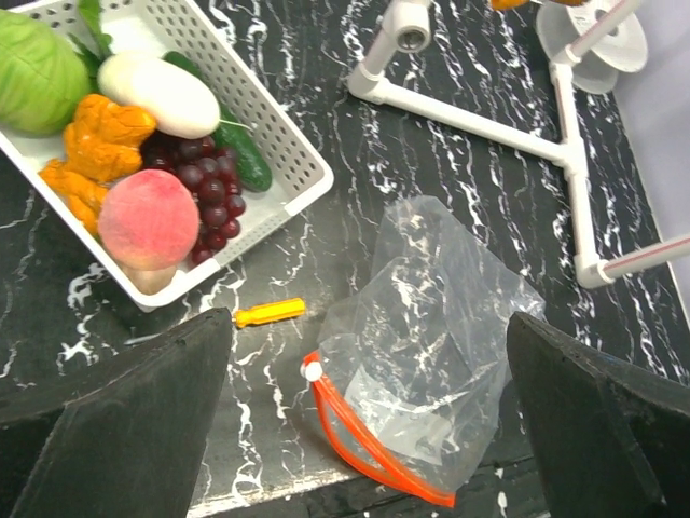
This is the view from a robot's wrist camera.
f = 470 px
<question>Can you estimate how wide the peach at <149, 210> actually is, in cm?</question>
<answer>Edge to edge, the peach at <149, 210> spans 7.3 centimeters.</answer>
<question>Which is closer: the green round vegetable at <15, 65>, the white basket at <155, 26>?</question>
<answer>When the green round vegetable at <15, 65> and the white basket at <155, 26> are compared by distance to the camera, the closer is the green round vegetable.</answer>
